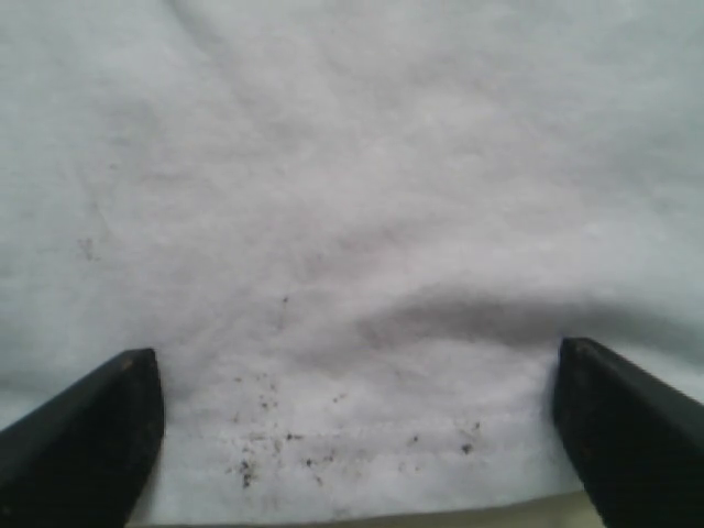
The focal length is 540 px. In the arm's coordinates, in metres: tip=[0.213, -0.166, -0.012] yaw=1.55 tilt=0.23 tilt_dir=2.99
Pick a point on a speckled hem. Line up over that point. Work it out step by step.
Speckled hem: pixel (352, 429)
Spot straight below the gripper: (357, 377)
Error right in the picture ≈ -0.002 m
Error up in the picture ≈ -0.012 m
Picture right, in the arm's axes = (cos(yaw), sin(yaw)) = (cos(1.55), sin(1.55)) = (0.021, 1.000)
Picture up, in the arm's axes = (-sin(yaw), cos(yaw)) = (-1.000, 0.021)
Move = error right × picture right + error up × picture up = -0.002 × (0.021, 1.000) + (-0.012) × (-1.000, 0.021) = (0.012, -0.002) m
Goal = tip + move = (0.213, -0.166) + (0.012, -0.002) = (0.225, -0.168) m
Length of the move = √(0.012² + (-0.002)²) = 0.012 m
Lined up already (within 0.02 m)? 0.012 < 0.02, so yes
